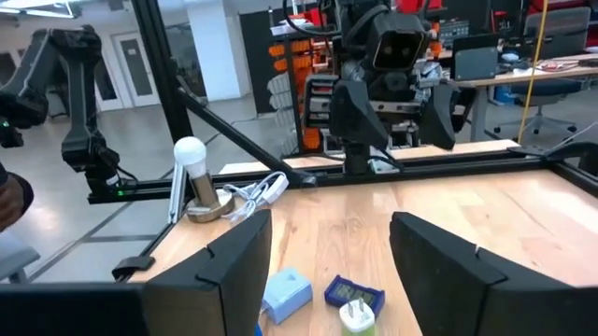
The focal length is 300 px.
<question>Give the fingertip-relative position of the pale grey-blue block located at 288,294, gripper frame.</question>
<answer>Left 2.5 cm, then down 19.7 cm, then forward 17.3 cm.</answer>
